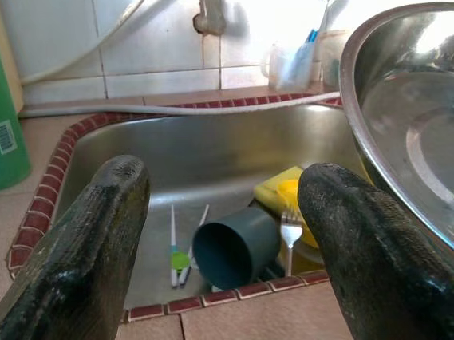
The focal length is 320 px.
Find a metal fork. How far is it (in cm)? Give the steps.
Location: (291, 226)
Endpoints: (291, 210), (291, 268)
Size in pixels = 268 - 210 = 58 px
Actual size ≈ 6.9 cm
Depth = focal length × actual size / size in pixels = 320 × 6.9 / 58 = 38.1 cm
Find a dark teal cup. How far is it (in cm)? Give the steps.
Location: (234, 246)
Endpoints: (198, 264), (279, 233)
Size in pixels = √((279 - 198)² + (264 - 233)²) = 87 px
Actual size ≈ 10.2 cm
Depth = focal length × actual size / size in pixels = 320 × 10.2 / 87 = 37.5 cm
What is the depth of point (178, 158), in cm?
48.6
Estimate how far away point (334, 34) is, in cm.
50.2
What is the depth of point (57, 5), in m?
0.449
